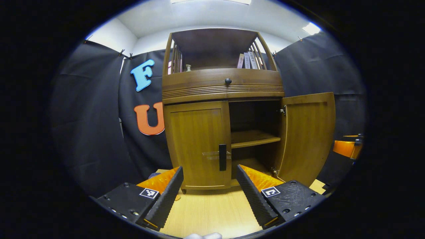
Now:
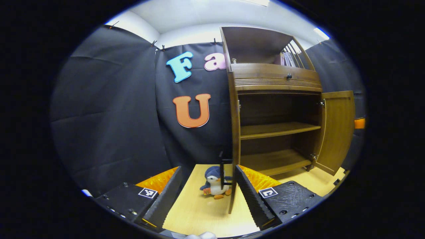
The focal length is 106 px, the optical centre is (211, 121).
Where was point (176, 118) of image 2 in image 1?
[137, 126]
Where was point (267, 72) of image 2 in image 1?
[199, 79]
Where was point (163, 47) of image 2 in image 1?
[131, 55]
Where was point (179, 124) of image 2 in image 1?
[140, 132]
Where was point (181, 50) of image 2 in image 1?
[145, 58]
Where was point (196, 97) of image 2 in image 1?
[154, 105]
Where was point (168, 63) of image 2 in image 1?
[132, 72]
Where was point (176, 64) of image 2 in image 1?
[138, 72]
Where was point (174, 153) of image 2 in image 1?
[139, 158]
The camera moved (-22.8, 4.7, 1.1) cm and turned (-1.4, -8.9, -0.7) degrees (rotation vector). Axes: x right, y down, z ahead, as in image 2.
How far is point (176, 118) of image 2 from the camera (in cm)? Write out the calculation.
In image 1: (137, 126)
Lens distortion: too large to triangulate
Depth by eye: about 83.9 cm
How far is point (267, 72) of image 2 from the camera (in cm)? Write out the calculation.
In image 1: (199, 79)
Lens distortion: too large to triangulate
Depth by eye: about 37.6 cm
